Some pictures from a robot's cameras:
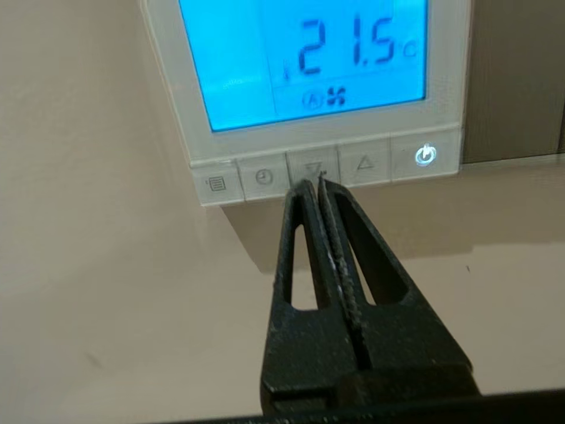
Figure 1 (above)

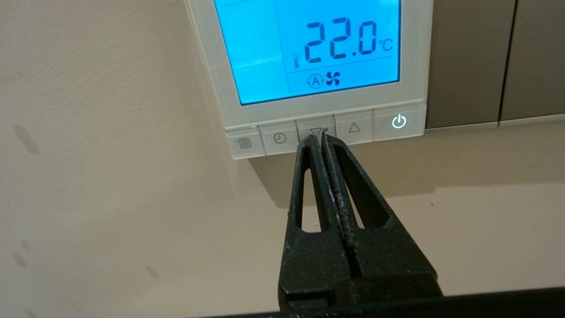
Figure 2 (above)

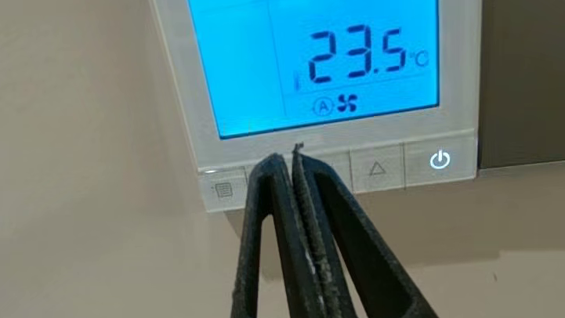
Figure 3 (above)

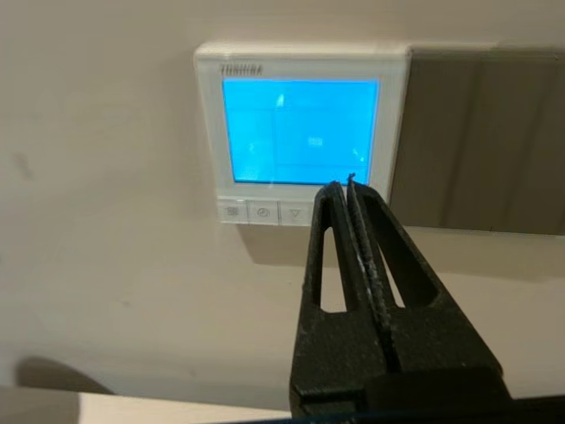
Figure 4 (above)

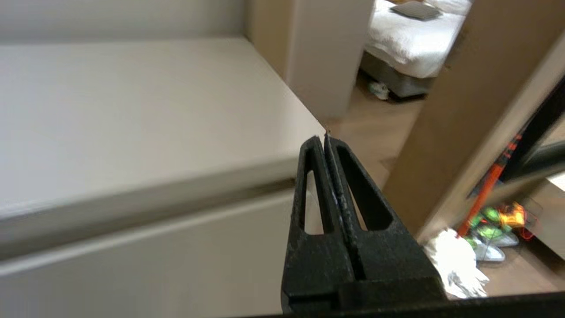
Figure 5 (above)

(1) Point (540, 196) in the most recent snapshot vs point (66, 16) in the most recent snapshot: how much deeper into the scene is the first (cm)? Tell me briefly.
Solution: About 84 cm further away.
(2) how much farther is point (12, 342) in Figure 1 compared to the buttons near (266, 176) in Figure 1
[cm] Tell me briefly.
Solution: Just about 6 cm.
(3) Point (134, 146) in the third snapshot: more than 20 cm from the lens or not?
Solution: No.
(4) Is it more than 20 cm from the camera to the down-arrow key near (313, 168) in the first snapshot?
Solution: No.
